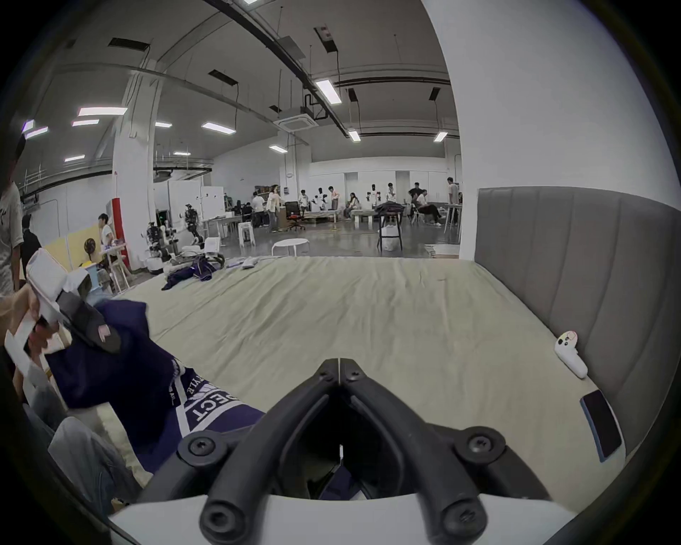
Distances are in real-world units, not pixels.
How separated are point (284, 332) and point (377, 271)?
0.504m

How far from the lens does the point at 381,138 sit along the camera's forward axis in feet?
23.893

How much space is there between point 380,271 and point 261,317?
517 mm

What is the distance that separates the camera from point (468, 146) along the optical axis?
1012 millimetres

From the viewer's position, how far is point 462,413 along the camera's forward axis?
226 millimetres

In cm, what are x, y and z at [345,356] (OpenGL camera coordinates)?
(1.0, -16.9, -38.6)

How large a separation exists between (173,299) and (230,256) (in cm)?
324.3

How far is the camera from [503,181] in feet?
2.179

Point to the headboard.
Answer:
[575, 258]

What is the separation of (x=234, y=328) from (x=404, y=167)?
346.27 inches

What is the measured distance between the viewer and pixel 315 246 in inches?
152.64

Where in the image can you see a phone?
[600, 424]

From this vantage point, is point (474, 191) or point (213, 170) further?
point (213, 170)

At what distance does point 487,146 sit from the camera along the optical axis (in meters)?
0.753

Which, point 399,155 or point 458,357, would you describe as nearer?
point 458,357

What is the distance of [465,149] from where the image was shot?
3.494 ft

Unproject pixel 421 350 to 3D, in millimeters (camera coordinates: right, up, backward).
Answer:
(169, -161, -382)

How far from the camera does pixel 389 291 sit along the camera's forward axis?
2.148 feet

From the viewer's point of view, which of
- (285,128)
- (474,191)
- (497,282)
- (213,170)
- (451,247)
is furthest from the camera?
(213,170)
